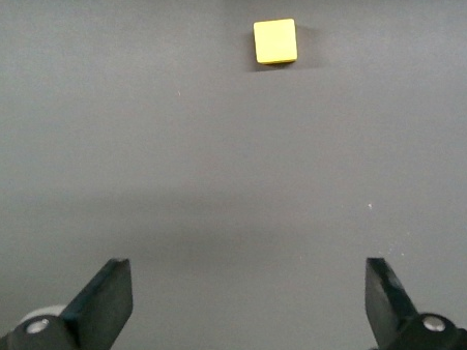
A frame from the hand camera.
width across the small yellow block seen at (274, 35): 5 centimeters
